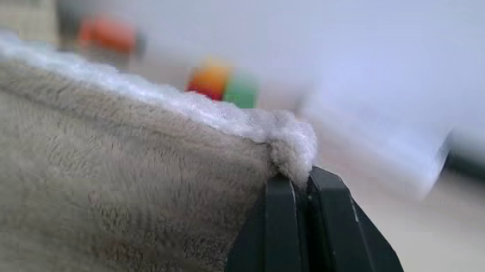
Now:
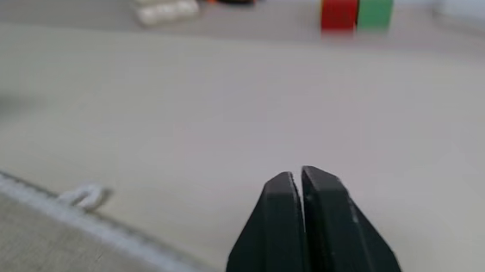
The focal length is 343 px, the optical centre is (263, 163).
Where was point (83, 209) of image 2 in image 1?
out of view
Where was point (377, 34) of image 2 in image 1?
hidden
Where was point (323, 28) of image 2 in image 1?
hidden
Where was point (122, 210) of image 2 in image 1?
out of view
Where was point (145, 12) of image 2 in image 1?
out of view
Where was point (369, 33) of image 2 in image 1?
hidden
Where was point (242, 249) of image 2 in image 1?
on the gripper
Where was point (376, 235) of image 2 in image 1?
on the gripper
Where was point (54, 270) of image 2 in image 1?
out of view
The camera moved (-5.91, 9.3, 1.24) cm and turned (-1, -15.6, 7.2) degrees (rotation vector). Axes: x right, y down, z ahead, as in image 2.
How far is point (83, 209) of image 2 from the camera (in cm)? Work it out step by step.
In image 1: out of view, so can't triangulate
Depth: about 18.8 cm
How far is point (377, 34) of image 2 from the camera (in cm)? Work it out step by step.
In image 1: hidden, so can't triangulate
Depth: about 39.0 cm
